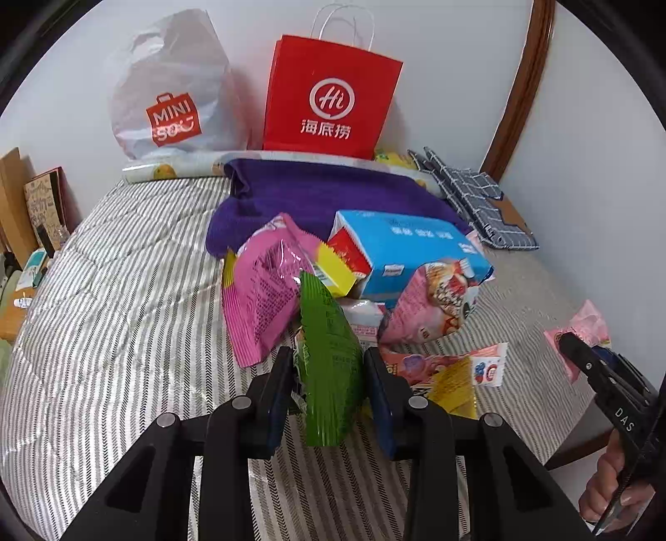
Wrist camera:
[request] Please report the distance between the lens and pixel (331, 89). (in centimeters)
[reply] It's about 35.8 centimeters away.
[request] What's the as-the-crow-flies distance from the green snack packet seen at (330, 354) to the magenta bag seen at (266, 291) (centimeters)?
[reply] Estimated: 7.9 centimeters.
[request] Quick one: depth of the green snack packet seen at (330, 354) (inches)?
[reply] Around 3.7 inches.
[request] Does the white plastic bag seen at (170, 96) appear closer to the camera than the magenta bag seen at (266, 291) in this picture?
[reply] No
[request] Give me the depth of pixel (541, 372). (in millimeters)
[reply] Roughly 212 millimeters.
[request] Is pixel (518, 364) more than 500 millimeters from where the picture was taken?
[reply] No
